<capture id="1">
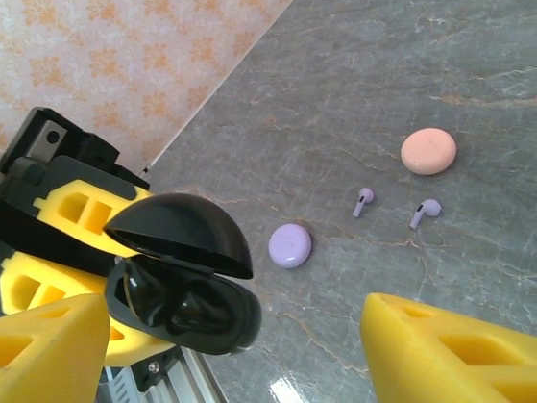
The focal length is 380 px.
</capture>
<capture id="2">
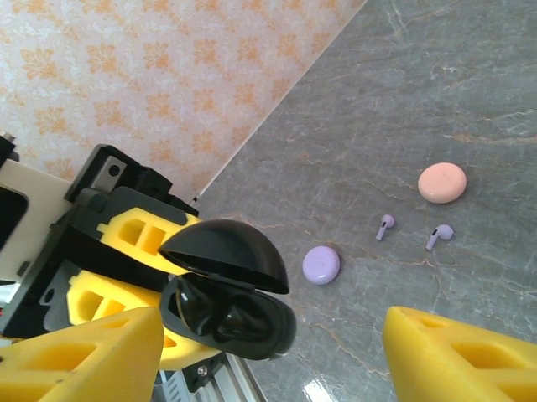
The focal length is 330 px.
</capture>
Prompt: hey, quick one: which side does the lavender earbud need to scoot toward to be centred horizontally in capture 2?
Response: Left.

